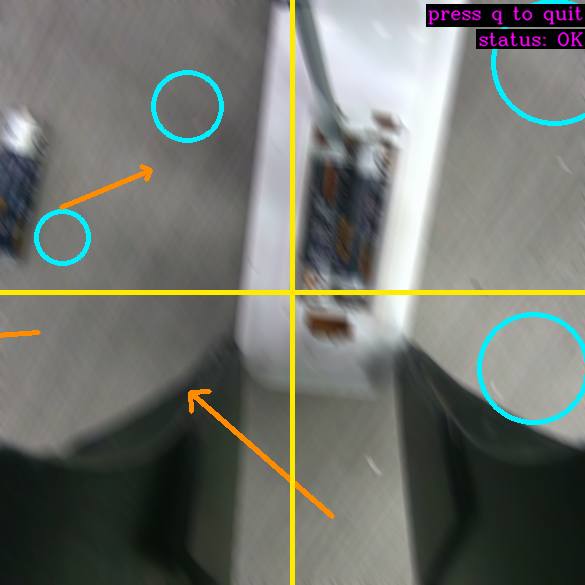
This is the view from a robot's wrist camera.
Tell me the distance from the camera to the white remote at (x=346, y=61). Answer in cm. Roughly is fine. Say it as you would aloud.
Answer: Twelve centimetres
